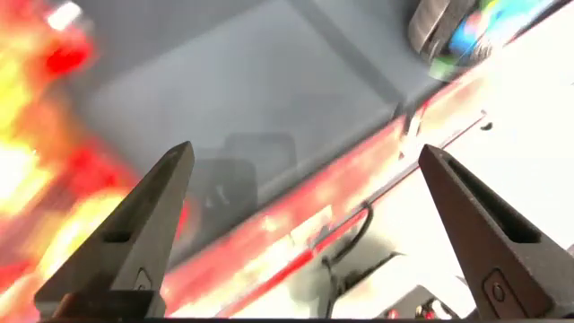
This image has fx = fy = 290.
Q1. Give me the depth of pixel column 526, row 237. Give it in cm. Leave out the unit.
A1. 8.2

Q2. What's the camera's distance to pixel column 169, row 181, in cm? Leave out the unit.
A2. 9.8

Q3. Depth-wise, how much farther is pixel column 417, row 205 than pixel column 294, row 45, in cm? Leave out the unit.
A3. 90.2

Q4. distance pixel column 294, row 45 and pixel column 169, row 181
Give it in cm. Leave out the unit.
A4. 16.9

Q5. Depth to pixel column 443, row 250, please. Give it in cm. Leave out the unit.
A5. 109.2

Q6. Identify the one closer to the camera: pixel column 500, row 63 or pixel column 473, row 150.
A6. pixel column 500, row 63

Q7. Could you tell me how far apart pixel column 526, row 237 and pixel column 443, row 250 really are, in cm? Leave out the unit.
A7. 117.1

